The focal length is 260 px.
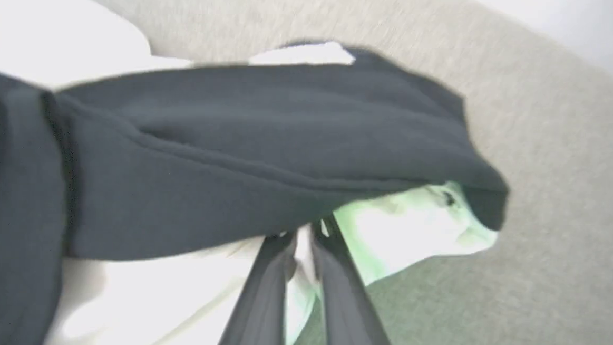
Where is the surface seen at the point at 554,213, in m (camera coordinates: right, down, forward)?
(0.145, 0.024, 0.150)

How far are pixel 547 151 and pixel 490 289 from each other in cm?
10.1

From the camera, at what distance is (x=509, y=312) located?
12.8cm

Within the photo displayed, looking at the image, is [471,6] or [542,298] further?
[471,6]

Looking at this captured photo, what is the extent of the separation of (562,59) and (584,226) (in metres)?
0.141

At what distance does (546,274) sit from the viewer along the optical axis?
5.40 inches

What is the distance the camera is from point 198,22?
16.2cm

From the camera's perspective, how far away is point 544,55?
201 millimetres

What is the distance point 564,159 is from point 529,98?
0.047m

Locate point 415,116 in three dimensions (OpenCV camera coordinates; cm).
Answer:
(5.6, -2.9, 13.5)

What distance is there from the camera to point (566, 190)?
0.156m

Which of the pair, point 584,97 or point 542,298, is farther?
point 584,97

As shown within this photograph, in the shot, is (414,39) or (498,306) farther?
(414,39)

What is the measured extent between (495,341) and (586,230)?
0.093 m

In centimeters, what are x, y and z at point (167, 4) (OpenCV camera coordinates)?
(-9.1, -11.0, 16.4)

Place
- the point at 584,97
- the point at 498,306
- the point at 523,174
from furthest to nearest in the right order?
the point at 584,97, the point at 523,174, the point at 498,306

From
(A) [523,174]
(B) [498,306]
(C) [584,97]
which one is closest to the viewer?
(B) [498,306]

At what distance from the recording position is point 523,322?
128mm

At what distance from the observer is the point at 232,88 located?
13.5 centimetres

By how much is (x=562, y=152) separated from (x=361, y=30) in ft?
0.510

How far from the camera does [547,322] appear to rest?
12.9 cm

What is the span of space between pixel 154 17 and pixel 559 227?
0.907 ft

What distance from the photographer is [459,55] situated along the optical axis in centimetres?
18.3
